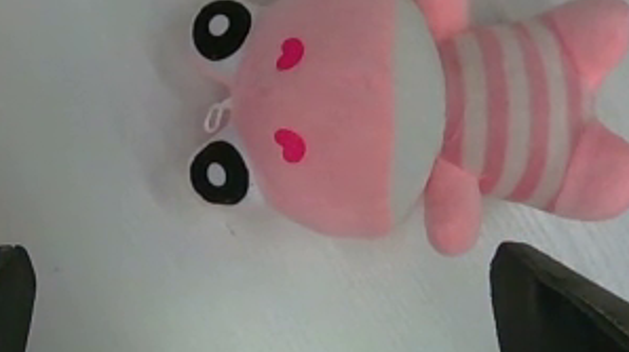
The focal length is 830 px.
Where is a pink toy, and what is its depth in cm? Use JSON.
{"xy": [372, 106], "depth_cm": 33.3}
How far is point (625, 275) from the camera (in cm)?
43.4
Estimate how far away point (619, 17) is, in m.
0.363
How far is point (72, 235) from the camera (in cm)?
40.1
